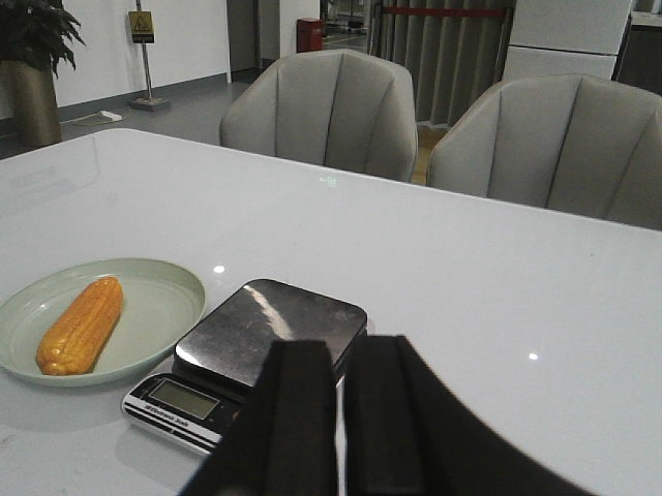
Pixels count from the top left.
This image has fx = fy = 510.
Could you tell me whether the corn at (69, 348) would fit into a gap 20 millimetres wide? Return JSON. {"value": false}
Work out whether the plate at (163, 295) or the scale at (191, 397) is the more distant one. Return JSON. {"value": "plate"}
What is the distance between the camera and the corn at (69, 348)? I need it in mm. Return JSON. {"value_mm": 426}
